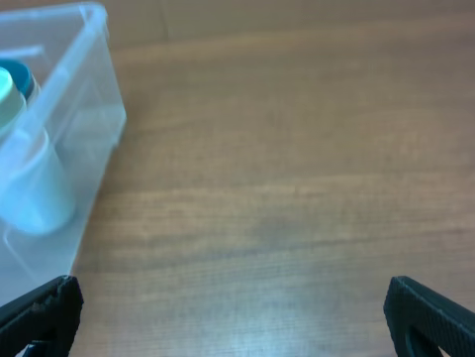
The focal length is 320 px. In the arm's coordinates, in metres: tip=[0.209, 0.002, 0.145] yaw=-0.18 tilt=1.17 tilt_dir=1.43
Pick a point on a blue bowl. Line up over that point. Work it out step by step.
Blue bowl: pixel (19, 70)
Going straight down, the gripper lands: below the picture
Offset right in the picture ≈ -0.251 m
Offset up in the picture ≈ 0.300 m
Picture right, in the arm's axes = (cos(yaw), sin(yaw)) = (cos(-0.18), sin(-0.18)) = (0.984, -0.179)
Picture up, in the arm's axes = (-sin(yaw), cos(yaw)) = (0.179, 0.984)
Move = offset right · picture right + offset up · picture up = -0.251 · (0.984, -0.179) + 0.300 · (0.179, 0.984) = (-0.193, 0.340) m
Target = tip + move = (0.209, 0.002) + (-0.193, 0.340) = (0.016, 0.342) m
Distance to move = √((-0.193)² + 0.340²) = 0.391 m
Lined up to begin with (within 0.02 m)? 0.391 ≥ 0.02, so no
